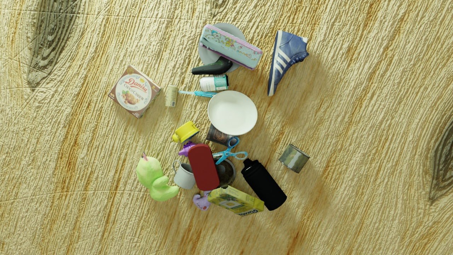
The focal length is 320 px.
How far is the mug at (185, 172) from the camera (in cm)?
122.0
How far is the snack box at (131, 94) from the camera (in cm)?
120.4
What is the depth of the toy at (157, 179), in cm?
119.8
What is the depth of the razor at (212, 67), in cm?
116.6
